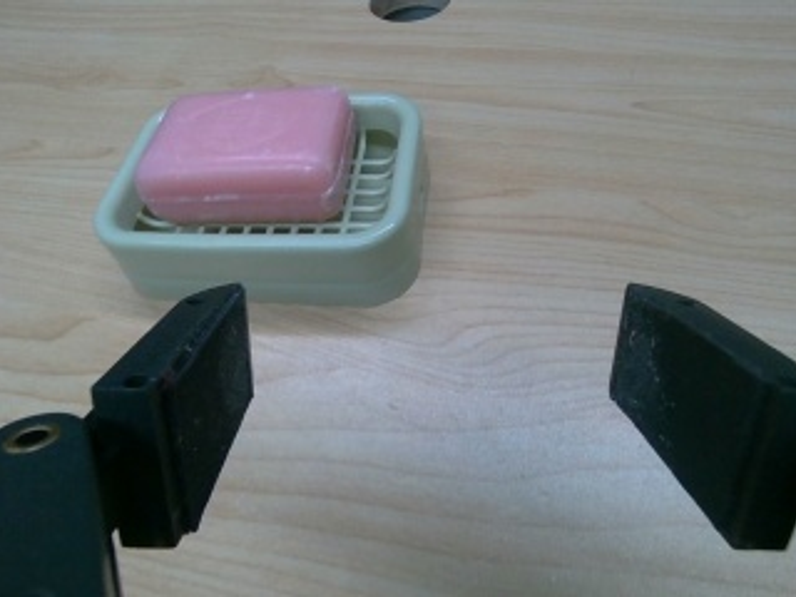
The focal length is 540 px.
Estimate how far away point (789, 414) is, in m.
0.07
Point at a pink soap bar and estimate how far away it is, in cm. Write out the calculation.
Position in the image: (247, 157)
Opposite edges: (145, 155), (349, 155)
Apparent size = 349 - 145 = 204 px
True size: about 7.6 cm
Distance from the camera = focal length * true size / apparent size = 540 * 7.6 / 204 = 20.1 cm
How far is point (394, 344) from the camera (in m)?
0.19
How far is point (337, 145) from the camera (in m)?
0.20
